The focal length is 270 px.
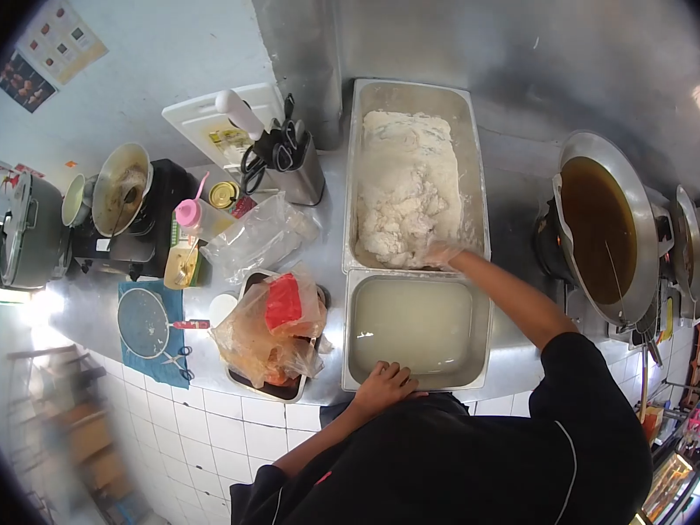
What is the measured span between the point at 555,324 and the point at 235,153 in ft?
2.285

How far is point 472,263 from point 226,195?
56.8 centimetres

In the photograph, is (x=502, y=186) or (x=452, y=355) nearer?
(x=452, y=355)

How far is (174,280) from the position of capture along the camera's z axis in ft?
2.219

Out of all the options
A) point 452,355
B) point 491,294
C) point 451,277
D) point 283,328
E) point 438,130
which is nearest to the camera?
point 491,294

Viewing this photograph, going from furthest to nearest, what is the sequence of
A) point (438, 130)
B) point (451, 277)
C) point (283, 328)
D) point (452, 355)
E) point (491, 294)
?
point (438, 130)
point (452, 355)
point (451, 277)
point (283, 328)
point (491, 294)

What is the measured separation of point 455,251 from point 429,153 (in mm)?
362

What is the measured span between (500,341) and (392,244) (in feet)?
1.524

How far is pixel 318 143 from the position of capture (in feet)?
2.295

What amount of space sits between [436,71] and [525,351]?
0.826 meters

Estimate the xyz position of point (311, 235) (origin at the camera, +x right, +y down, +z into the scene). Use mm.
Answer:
(-99, -70, 692)

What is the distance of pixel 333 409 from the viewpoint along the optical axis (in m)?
0.647

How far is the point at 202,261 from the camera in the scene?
70.8 centimetres

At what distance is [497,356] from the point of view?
63.4cm

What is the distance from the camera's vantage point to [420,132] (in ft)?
2.385

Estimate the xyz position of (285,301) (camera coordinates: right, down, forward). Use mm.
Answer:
(-125, 75, 508)

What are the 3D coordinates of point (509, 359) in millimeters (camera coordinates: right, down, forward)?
(446, 277, 625)

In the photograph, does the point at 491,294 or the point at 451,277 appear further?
the point at 451,277

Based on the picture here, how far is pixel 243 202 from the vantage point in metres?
0.615

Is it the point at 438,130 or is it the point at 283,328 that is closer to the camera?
the point at 283,328

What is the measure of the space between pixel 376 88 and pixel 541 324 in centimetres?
68.3

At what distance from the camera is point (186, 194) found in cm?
71.3

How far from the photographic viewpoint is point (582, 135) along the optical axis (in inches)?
17.25
